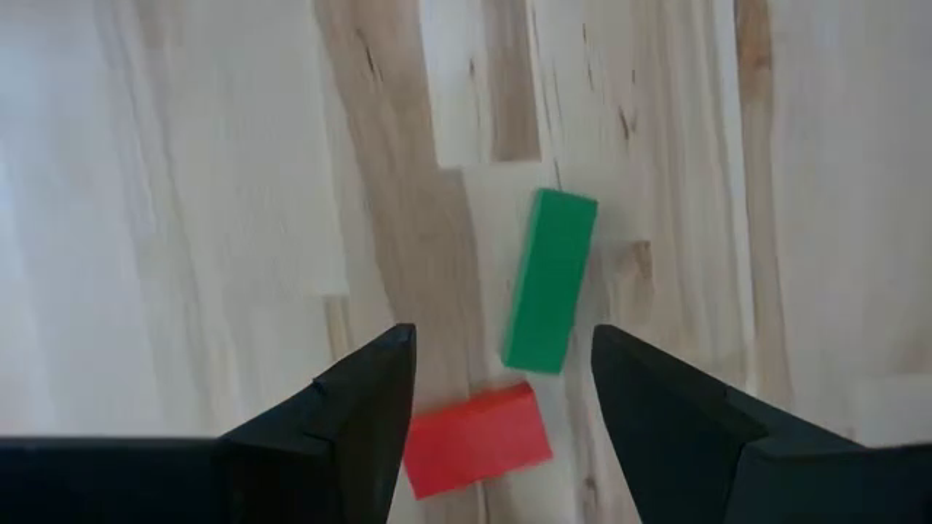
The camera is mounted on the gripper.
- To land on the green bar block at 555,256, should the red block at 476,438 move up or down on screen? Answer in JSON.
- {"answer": "up"}
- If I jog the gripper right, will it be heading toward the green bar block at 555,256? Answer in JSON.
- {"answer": true}
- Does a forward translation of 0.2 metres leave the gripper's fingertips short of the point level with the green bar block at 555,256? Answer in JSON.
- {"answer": false}
